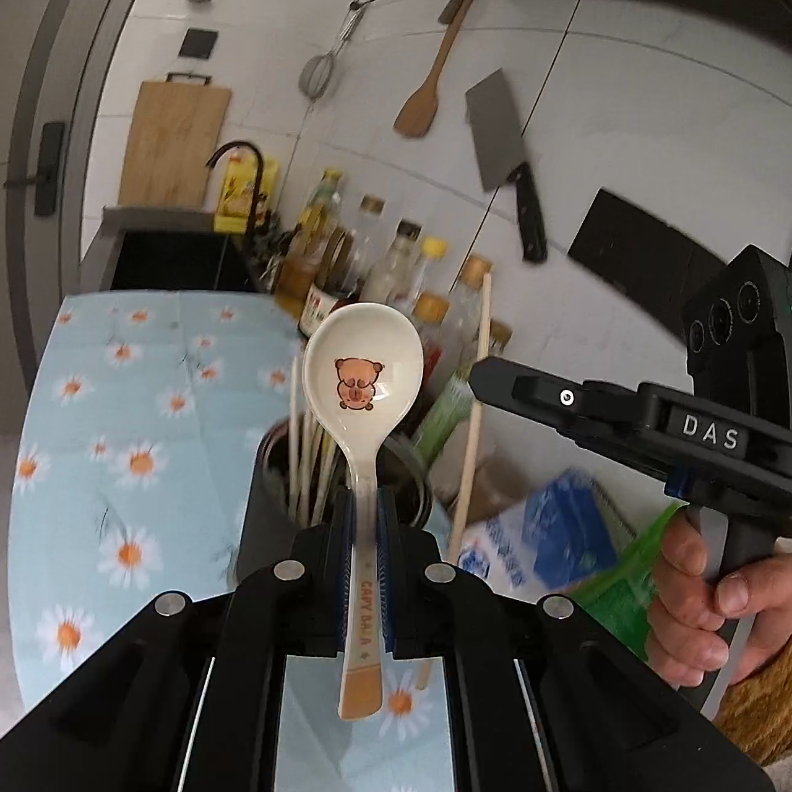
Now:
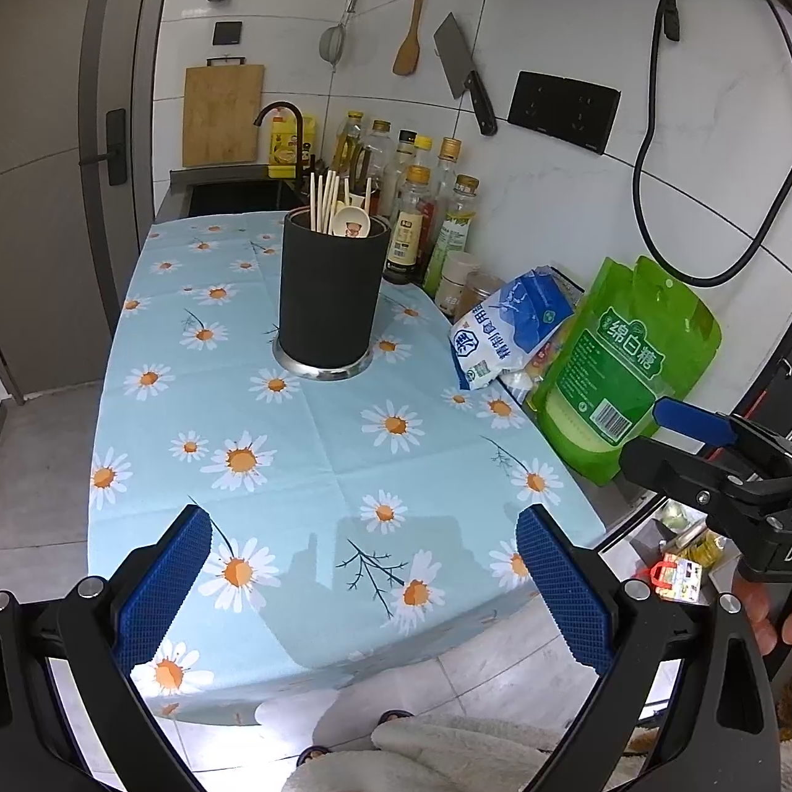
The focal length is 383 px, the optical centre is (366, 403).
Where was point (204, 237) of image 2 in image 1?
[126, 334]
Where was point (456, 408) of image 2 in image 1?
hidden
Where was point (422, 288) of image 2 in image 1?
[412, 449]
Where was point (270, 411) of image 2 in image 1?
hidden
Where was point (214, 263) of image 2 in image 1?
[136, 393]
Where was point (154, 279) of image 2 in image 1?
[57, 416]
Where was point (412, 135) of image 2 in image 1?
[415, 230]
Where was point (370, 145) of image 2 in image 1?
[354, 229]
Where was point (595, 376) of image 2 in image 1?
[624, 628]
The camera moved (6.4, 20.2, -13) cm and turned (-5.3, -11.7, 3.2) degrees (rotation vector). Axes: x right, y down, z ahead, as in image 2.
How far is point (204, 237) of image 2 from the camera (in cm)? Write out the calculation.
Match in image 1: (126, 334)
Lens distortion: too large to triangulate
Depth by eye ≈ 67.4 cm
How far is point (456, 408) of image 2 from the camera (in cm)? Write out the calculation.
Match in image 1: hidden, so can't triangulate
Depth by eye ≈ 41.9 cm
